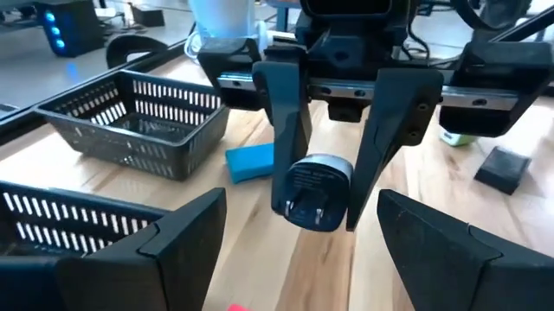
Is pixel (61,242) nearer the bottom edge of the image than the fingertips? Yes.
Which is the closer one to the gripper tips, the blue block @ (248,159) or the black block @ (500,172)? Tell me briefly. It's the blue block that's closer.
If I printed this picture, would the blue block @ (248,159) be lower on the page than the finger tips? No.
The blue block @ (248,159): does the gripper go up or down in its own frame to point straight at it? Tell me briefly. Shift down.
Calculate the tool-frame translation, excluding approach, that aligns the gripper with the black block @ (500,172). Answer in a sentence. It's 0.212 m right and 0.053 m down in the gripper's frame.
